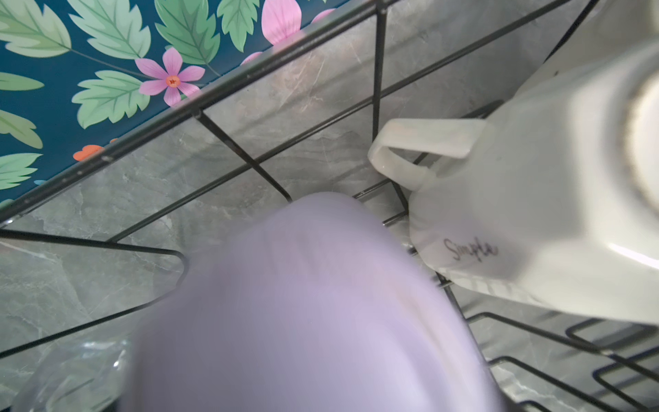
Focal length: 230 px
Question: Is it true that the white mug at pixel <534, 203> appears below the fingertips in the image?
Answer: no

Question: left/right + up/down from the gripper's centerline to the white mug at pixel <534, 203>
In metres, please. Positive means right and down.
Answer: (0.054, -0.063)

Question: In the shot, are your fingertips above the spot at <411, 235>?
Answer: no

